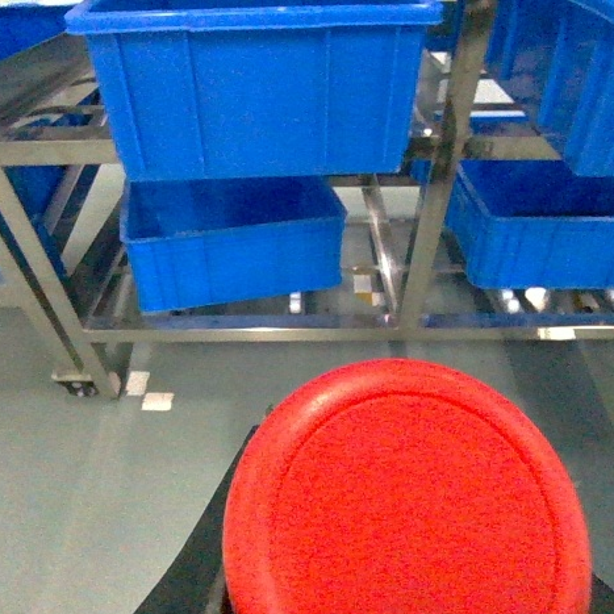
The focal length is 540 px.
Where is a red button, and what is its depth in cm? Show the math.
Location: (406, 506)
Edges: (229, 495), (576, 495)
Span in the image = 576 - 229 = 347 px
Actual span ≈ 4.2 cm
Depth = focal length * actual span / span in the image = 540 * 4.2 / 347 = 6.5 cm
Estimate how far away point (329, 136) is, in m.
0.57
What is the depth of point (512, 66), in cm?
79.8
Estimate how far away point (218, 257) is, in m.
1.01
